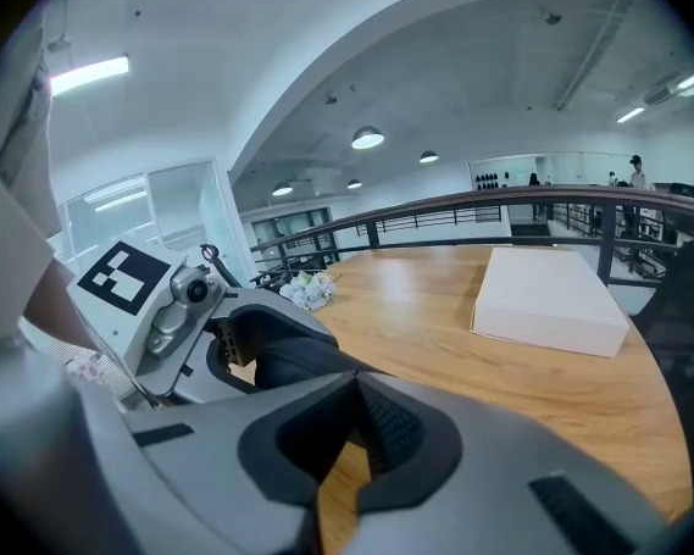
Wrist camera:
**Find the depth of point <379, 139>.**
Close to 97.1in.

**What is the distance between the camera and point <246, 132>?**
61.5in from the camera.

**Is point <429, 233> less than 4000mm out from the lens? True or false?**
False

